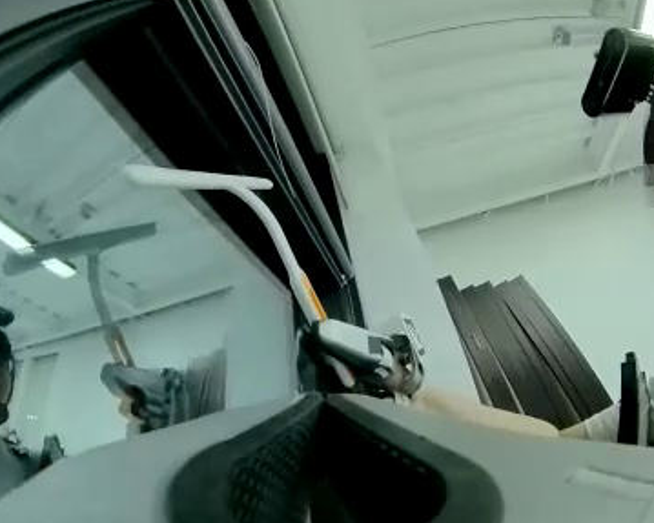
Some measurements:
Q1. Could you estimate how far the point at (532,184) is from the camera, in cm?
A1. 174.8 centimetres

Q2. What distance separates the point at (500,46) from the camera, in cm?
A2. 118.1 centimetres

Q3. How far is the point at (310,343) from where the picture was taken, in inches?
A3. 9.4 inches

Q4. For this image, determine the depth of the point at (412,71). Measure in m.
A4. 1.314 metres

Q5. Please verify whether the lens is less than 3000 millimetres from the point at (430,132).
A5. yes

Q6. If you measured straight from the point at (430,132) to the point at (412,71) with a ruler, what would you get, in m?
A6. 0.430 metres

